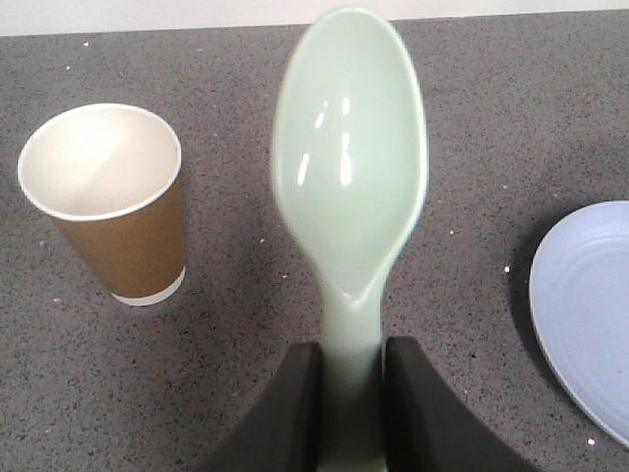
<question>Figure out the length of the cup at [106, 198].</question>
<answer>Somewhere around 0.127 meters.</answer>
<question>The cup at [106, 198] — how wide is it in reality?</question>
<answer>Best guess: 0.084 meters.</answer>
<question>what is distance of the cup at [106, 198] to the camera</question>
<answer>Around 0.374 meters.</answer>
